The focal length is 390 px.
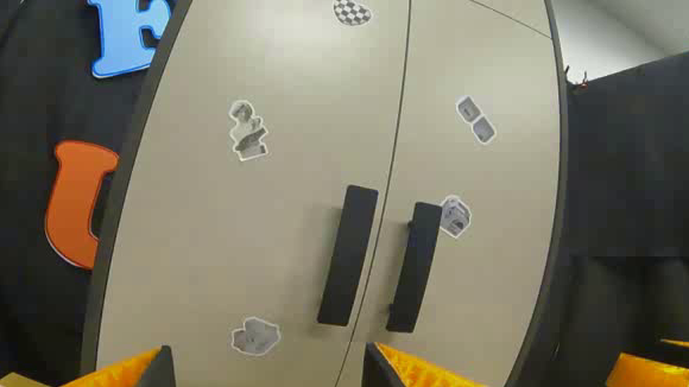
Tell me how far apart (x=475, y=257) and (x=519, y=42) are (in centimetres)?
33.1

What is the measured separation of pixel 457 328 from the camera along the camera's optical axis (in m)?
0.393

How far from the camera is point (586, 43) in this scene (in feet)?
5.342

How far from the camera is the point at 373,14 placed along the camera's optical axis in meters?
0.396

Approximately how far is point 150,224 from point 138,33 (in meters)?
0.708

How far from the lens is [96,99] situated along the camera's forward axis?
68.0cm

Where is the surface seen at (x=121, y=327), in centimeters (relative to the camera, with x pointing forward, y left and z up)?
(28.4, 19.8, -14.3)

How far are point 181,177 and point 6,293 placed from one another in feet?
2.136

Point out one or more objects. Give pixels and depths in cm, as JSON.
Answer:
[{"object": "shoe cabinet", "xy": [343, 204], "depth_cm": 32.8}]

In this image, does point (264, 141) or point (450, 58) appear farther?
point (450, 58)

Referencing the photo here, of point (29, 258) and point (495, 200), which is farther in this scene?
point (29, 258)

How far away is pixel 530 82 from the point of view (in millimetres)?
438

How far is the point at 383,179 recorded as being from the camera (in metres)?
0.374

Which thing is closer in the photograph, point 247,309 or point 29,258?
point 247,309

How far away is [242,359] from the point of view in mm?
318

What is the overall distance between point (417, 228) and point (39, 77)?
2.741ft

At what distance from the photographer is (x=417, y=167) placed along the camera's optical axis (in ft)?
1.269

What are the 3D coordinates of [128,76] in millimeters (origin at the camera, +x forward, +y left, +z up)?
(720, 478, 305)
